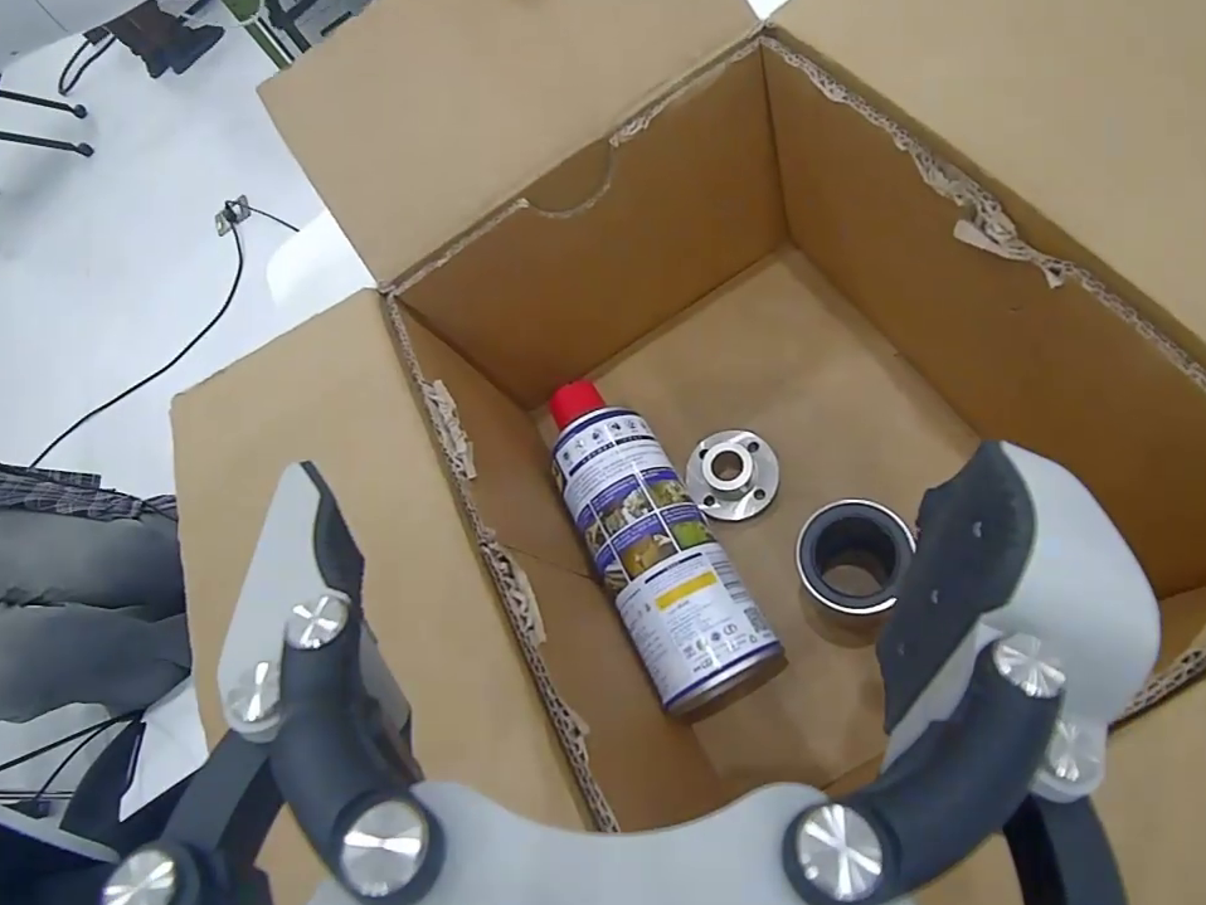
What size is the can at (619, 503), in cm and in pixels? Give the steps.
Actual span: about 19.9 cm
Opposite edges: (554, 393), (733, 694)
Span in the image = sqrt((733 - 554)^2 + (694 - 393)^2) = 350 px
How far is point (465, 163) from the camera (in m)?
0.31
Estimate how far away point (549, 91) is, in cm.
30.7
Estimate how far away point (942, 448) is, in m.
0.34
